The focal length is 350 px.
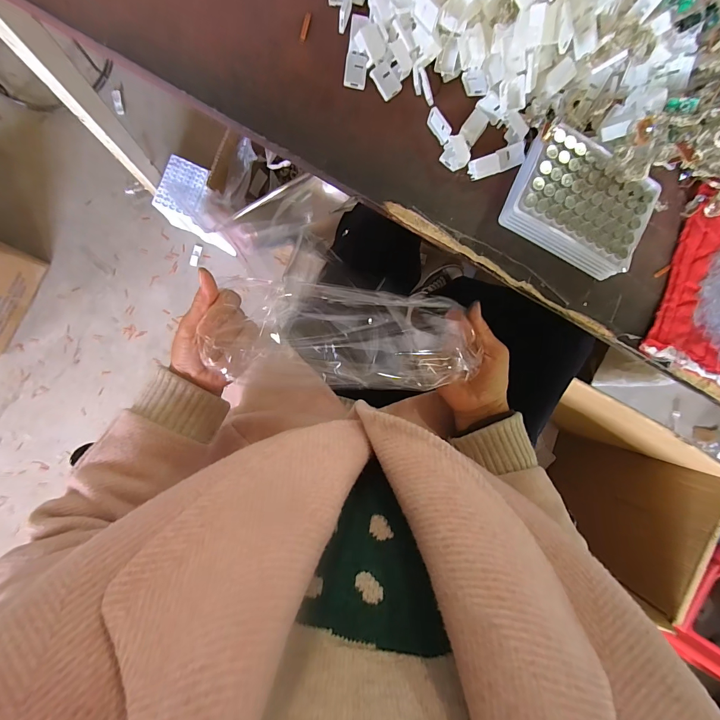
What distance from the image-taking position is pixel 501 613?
0.493 ft

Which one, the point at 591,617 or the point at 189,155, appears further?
the point at 189,155

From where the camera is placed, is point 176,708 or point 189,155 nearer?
point 176,708

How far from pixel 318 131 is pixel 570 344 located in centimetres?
42.8

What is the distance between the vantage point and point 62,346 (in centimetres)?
93.2

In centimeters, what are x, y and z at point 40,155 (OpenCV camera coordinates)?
(-85.8, -55.0, 94.1)

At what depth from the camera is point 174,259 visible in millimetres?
978

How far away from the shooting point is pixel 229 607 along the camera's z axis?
132 mm

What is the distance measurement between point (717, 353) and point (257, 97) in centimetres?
54.1

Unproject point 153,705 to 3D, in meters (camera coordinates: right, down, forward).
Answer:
(-0.067, 0.112, 0.113)

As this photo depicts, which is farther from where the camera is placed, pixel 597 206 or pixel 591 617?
pixel 597 206

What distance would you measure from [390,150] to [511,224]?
0.135 metres

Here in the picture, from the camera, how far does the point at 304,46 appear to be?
31.4cm

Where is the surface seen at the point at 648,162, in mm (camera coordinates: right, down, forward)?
(263, -180, 320)

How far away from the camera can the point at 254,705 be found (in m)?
0.113

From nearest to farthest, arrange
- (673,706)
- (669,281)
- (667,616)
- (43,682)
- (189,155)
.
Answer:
(43,682) < (673,706) < (669,281) < (667,616) < (189,155)

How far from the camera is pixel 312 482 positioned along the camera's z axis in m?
0.188

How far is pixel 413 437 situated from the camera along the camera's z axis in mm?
223

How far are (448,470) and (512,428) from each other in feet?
0.643

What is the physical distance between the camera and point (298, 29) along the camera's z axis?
313mm

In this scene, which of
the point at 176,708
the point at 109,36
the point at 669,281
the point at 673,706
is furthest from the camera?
the point at 669,281

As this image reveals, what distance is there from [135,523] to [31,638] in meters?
0.052

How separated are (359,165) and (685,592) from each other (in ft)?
3.065
